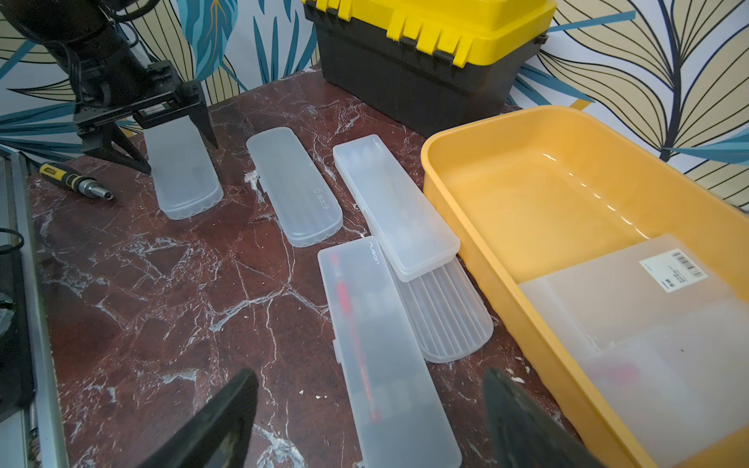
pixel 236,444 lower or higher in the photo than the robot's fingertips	lower
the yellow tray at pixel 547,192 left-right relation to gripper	right
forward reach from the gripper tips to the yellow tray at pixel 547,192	27.9cm
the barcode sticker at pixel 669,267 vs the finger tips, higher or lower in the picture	higher
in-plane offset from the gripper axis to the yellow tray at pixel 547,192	right 24.0cm and down 2.7cm
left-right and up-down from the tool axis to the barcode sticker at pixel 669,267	right 29.9cm and down 5.9cm
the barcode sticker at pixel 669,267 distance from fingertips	34.3cm
